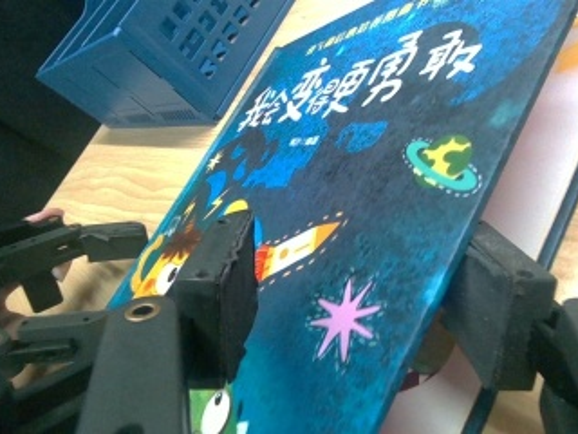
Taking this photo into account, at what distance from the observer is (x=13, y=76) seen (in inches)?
39.29

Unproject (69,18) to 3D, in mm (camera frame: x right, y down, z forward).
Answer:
(-566, -513, 1044)

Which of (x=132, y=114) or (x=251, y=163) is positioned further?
(x=132, y=114)

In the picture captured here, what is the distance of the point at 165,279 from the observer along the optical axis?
206 mm

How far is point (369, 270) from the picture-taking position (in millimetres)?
87

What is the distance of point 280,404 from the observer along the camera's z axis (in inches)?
3.26

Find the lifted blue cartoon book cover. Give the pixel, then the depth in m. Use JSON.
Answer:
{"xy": [382, 170], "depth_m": 0.109}

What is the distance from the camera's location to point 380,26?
189mm

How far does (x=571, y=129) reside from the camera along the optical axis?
5.05 inches

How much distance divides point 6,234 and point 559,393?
0.944 feet

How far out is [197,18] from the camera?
0.285 meters

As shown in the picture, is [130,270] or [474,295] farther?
[130,270]

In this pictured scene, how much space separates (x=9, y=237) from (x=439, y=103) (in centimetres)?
26.1

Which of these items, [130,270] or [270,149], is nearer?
[270,149]

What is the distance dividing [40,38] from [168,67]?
38.54 inches

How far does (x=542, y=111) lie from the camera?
0.454 ft

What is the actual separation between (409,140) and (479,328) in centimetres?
5.4

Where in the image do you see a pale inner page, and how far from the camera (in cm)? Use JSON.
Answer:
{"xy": [553, 170], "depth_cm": 12.5}

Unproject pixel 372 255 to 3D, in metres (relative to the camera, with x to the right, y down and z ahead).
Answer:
(0.019, 0.009, 0.089)
